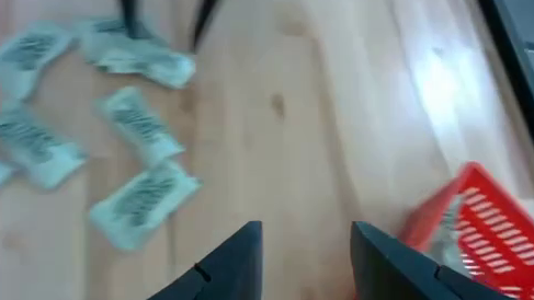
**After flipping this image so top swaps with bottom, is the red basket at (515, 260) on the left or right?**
right

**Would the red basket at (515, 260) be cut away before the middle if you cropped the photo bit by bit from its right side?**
yes

